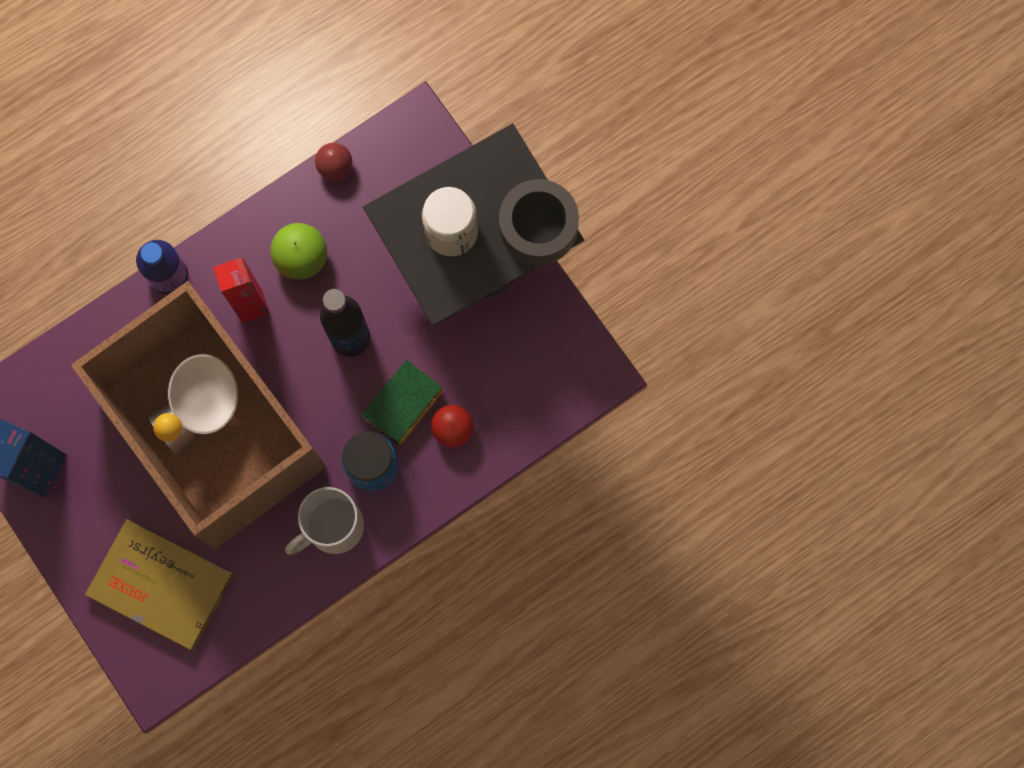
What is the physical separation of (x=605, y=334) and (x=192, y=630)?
0.74 metres

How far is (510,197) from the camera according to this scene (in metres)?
2.48

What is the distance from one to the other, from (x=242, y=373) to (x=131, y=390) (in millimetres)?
166

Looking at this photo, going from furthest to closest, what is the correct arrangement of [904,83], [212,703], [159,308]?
[904,83], [212,703], [159,308]

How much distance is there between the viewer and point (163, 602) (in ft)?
8.38

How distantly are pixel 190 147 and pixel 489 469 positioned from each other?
1.20 meters

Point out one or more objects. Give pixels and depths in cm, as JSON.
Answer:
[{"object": "box", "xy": [28, 459], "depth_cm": 246.7}, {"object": "bottle", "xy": [344, 324], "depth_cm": 249.0}]

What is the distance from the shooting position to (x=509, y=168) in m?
2.54

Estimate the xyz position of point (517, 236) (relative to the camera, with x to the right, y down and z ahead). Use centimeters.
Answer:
(0.8, -20.5, 246.7)

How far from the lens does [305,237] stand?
2608mm

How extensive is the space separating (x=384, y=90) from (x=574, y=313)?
101.6 cm

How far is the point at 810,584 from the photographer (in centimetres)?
329.2

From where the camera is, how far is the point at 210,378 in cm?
256.5

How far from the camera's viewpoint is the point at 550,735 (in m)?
3.24

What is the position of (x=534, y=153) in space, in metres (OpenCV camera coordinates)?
(0.044, -0.450, 3.462)

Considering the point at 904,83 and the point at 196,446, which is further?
the point at 904,83

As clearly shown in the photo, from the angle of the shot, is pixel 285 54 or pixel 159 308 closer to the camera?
pixel 159 308

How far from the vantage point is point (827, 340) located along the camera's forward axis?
133.20 inches
